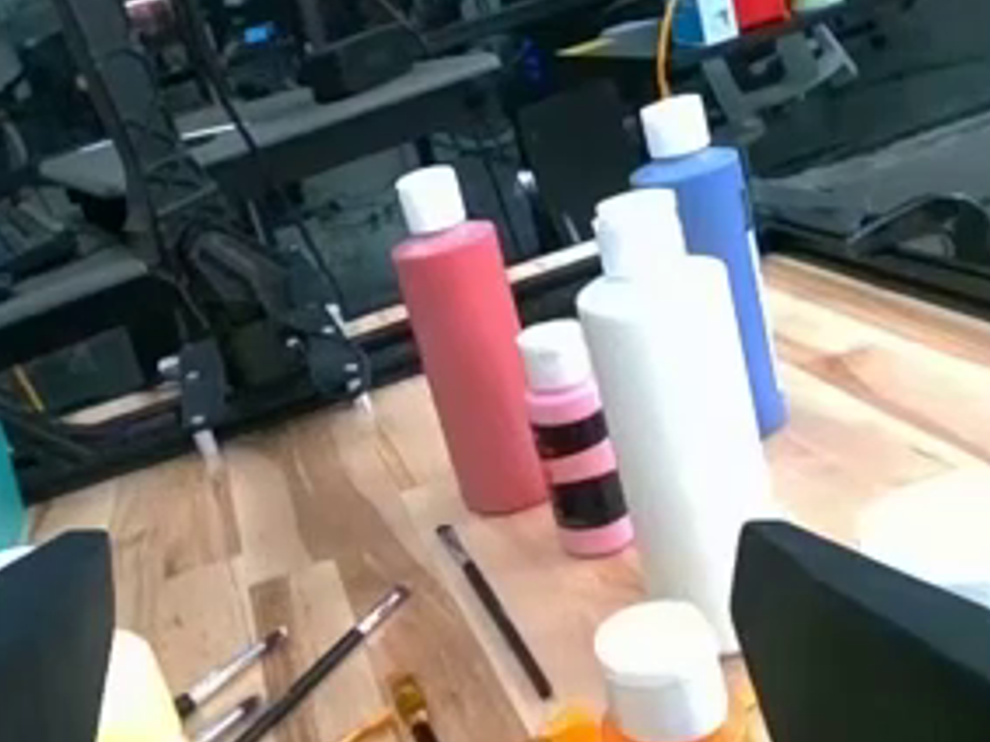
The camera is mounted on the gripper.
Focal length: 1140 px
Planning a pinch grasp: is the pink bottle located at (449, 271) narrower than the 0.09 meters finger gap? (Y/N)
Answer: Y
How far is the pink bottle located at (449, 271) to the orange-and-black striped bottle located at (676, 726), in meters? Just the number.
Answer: 0.293
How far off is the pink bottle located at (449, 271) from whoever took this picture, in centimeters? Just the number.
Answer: 51.2
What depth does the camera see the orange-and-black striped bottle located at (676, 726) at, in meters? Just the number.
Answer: 0.247
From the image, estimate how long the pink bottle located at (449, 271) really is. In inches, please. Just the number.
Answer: 6.6
